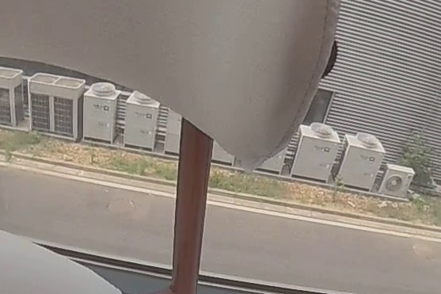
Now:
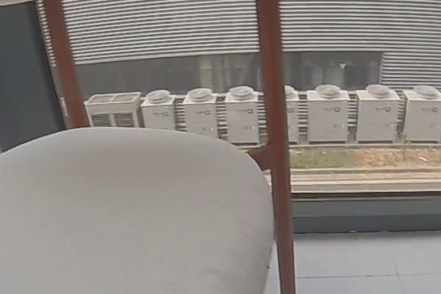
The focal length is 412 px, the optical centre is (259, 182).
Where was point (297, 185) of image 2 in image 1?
[212, 266]
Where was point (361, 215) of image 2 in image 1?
out of view
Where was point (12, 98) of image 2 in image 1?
out of view
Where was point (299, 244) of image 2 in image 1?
out of view
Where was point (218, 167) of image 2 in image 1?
out of view
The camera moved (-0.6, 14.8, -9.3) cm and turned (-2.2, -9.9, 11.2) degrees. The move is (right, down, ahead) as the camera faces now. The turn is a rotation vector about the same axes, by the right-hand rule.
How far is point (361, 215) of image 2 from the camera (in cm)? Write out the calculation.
Same point in image 1: out of view, so can't triangulate
Estimated depth: about 92.3 cm
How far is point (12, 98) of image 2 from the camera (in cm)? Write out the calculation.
Same point in image 1: out of view, so can't triangulate
Estimated depth: about 71.7 cm
